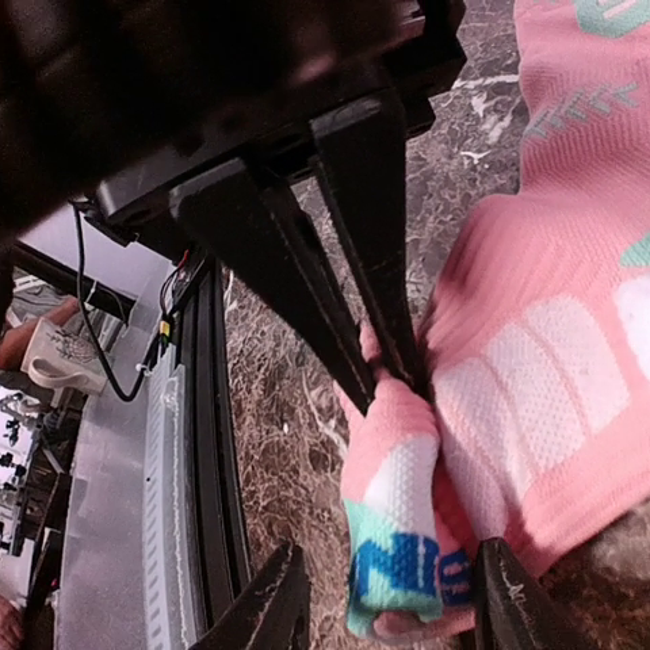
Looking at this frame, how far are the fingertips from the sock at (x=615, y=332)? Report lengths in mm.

Roughly 69 mm.

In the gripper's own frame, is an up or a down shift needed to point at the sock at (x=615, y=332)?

Up.

